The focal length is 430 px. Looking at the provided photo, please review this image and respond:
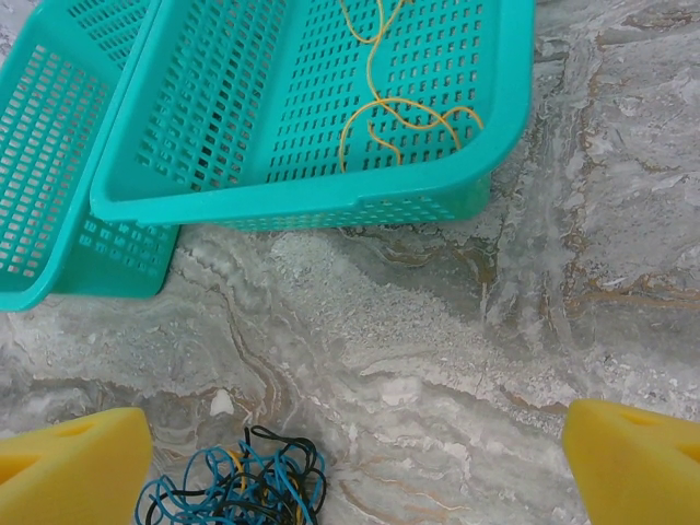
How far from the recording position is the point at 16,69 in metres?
0.455

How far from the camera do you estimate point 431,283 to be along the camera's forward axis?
255 millimetres

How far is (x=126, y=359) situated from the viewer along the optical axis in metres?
0.360

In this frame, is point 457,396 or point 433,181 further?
point 457,396

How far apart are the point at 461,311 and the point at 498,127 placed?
11.9 cm

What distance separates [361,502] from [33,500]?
20.0 cm

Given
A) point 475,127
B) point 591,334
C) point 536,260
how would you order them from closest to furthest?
point 591,334 < point 536,260 < point 475,127

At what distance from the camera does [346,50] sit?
1.178 ft

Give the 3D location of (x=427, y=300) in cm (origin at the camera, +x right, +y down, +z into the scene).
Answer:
(4.5, 2.2, 25.3)

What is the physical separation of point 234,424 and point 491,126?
0.799ft

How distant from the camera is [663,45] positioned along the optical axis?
0.240 metres

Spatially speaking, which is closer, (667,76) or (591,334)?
(591,334)

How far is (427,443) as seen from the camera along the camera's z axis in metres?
0.225

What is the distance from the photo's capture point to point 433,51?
0.312 metres

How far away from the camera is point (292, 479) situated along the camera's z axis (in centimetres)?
23.5

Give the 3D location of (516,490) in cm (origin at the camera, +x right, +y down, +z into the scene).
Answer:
(7.8, 10.7, 19.9)

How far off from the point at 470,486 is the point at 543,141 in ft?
0.643

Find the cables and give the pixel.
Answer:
[235,486]
